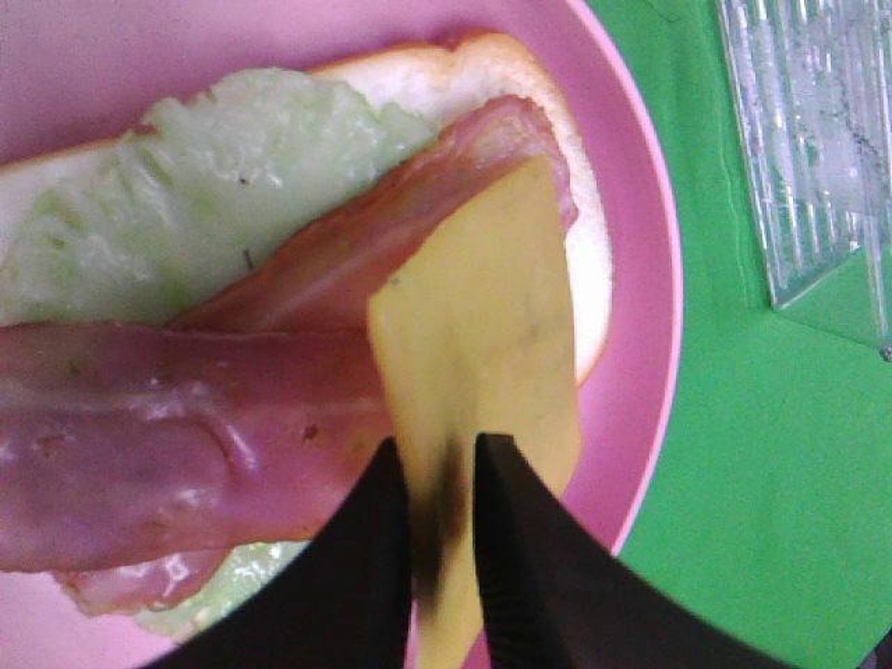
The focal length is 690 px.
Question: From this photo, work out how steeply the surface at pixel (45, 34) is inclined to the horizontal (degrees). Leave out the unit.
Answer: 19

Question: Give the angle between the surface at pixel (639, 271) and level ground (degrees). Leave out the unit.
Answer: 28

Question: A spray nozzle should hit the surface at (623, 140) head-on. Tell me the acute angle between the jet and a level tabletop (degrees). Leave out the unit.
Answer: 32

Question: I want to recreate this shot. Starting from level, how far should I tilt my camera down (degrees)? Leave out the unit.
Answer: 56

